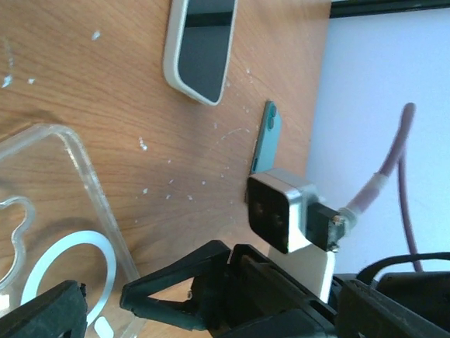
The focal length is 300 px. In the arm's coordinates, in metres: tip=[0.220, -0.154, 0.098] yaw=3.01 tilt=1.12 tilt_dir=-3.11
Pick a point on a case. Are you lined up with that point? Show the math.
Case: at (39, 225)
Where the gripper would land, going straight down: (25, 240)
Gap right in the picture ≈ 0.008 m
Gap up in the picture ≈ 0.004 m
Picture right, in the arm's axes = (cos(yaw), sin(yaw)) = (cos(3.01), sin(3.01)) = (-0.991, 0.131)
Picture up, in the arm's axes = (-sin(yaw), cos(yaw)) = (-0.131, -0.991)
Move = gap right × picture right + gap up × picture up = 0.008 × (-0.991, 0.131) + 0.004 × (-0.131, -0.991) = (-0.008, -0.003) m
Goal = tip + move = (0.220, -0.154) + (-0.008, -0.003) = (0.212, -0.157) m
Length of the move = √((-0.008)² + (-0.003)²) = 0.009 m
Lined up (within 0.02 m)? 0.009 < 0.02, so yes
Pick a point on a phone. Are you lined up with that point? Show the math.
Phone: at (197, 50)
Where the gripper would land, going straight down: (25, 240)
Gap right in the picture ≈ 0.136 m
Gap up in the picture ≈ 0.094 m
Picture right, in the arm's axes = (cos(yaw), sin(yaw)) = (cos(3.01), sin(3.01)) = (-0.991, 0.131)
Picture up, in the arm's axes = (-sin(yaw), cos(yaw)) = (-0.131, -0.991)
Move = gap right × picture right + gap up × picture up = 0.136 × (-0.991, 0.131) + 0.094 × (-0.131, -0.991) = (-0.147, -0.075) m
Goal = tip + move = (0.220, -0.154) + (-0.147, -0.075) = (0.073, -0.229) m
Length of the move = √((-0.147)² + (-0.075)²) = 0.165 m
Lined up (within 0.02 m)? 0.165 ≥ 0.02, so no
